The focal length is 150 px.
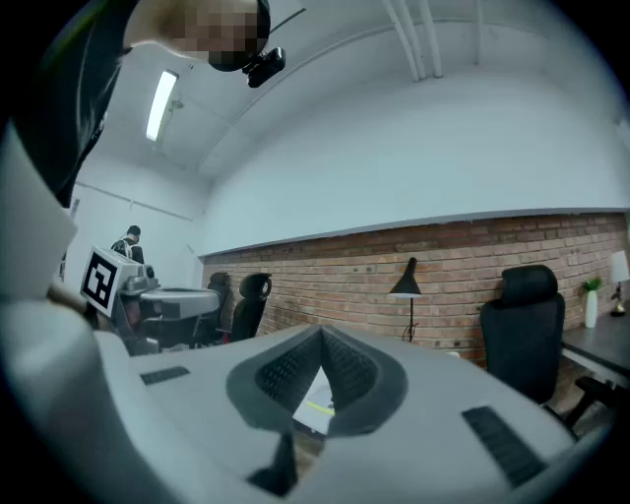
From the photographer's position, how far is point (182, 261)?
7.750 feet

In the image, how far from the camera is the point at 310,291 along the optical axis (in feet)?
3.497

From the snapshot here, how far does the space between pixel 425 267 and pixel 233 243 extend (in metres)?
1.817

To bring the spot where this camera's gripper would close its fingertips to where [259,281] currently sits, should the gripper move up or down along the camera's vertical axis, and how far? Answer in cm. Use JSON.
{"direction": "down", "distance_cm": 13.6}

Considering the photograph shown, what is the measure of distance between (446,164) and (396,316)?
0.883 m

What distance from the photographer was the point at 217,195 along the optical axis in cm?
249.4

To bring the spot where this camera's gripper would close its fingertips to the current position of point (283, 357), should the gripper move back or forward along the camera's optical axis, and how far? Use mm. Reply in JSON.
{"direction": "back", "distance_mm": 50}

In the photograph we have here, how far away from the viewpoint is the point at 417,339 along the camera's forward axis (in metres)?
0.641

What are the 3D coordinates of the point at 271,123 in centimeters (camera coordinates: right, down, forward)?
(-71.1, -191.4, 177.0)

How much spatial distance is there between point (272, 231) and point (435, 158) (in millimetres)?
1260

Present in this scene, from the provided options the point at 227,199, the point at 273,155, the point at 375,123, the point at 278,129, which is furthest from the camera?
the point at 227,199

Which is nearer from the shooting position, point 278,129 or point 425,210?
point 425,210

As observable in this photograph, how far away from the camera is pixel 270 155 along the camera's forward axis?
5.232ft

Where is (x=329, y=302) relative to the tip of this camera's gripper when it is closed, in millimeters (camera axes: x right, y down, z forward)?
(78, 294, 860)

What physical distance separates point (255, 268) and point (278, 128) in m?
1.921

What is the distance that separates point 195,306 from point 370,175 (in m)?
0.986

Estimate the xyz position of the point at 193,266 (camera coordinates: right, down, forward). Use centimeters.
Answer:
(-255.3, 30.8, 250.4)

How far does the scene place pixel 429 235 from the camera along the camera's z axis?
717 mm

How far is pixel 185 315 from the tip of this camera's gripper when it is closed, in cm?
15.3

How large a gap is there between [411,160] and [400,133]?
267 millimetres

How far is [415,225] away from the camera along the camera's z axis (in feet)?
2.510

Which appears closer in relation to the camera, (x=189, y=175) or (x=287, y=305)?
(x=287, y=305)

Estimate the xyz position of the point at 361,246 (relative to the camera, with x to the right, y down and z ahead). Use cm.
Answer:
(27.4, -2.9, 92.5)

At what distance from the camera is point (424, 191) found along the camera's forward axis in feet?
2.120

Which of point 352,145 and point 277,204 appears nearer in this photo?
point 352,145

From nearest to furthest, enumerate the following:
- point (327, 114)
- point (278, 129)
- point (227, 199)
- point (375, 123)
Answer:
point (375, 123) → point (327, 114) → point (278, 129) → point (227, 199)

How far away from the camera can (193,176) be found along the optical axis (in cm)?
264.2
